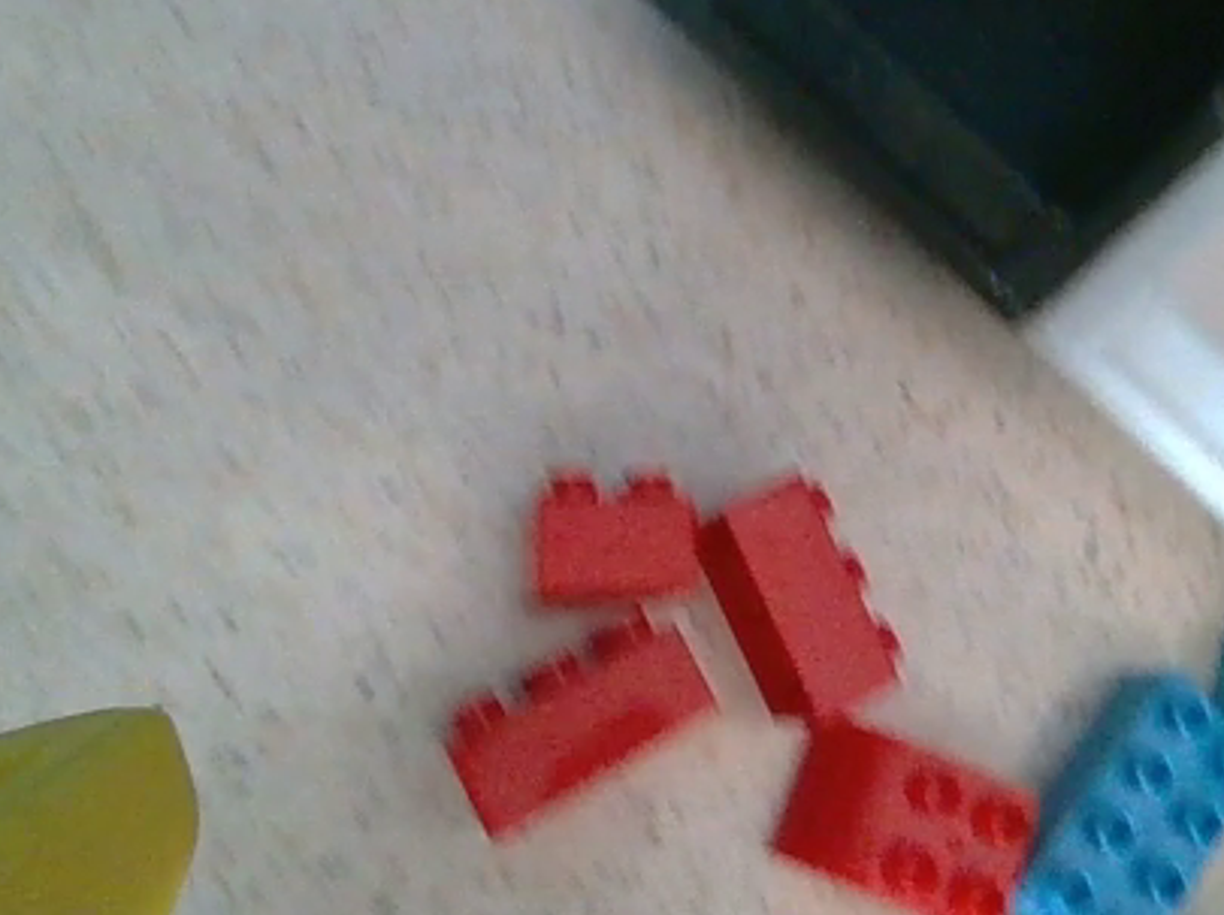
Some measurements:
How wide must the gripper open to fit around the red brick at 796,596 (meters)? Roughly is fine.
0.03

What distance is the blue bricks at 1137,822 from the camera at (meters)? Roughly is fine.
0.25

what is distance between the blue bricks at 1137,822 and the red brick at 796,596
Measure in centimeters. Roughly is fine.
9

